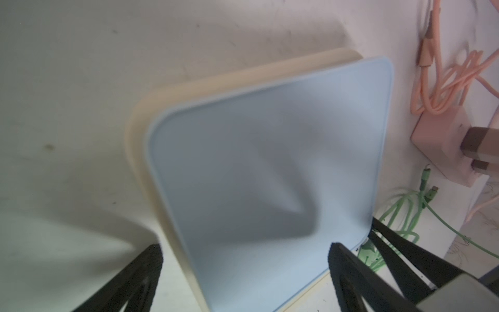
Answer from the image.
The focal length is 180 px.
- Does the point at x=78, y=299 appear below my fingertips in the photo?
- yes
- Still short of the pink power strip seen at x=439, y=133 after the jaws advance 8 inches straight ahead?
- no
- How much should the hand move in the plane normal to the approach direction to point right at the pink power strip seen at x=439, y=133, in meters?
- right: 0.202 meters and up: 0.023 meters
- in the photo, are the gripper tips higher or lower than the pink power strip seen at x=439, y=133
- lower
